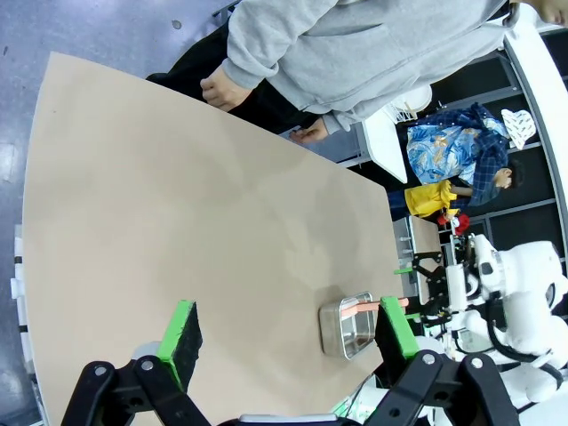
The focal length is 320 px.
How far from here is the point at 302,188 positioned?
2.267 ft

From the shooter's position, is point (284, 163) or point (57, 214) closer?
point (57, 214)

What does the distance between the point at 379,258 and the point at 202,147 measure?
72.1cm

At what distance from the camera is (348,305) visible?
2.127 ft

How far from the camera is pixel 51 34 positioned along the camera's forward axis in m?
0.978

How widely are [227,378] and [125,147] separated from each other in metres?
0.340

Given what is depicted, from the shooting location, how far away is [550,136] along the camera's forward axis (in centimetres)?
279.3

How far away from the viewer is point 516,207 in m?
3.165

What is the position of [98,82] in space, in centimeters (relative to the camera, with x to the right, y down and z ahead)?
(-23.6, -16.7, 34.0)

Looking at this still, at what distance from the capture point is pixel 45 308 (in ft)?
0.806

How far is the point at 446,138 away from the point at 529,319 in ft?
5.212

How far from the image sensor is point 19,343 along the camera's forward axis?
0.734 metres

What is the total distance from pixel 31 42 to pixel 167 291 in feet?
4.340

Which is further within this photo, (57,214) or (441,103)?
(441,103)

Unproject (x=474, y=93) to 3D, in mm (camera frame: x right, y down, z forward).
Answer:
(2440, -1538, 3453)

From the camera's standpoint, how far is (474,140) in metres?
1.695

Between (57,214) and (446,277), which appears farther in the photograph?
(446,277)
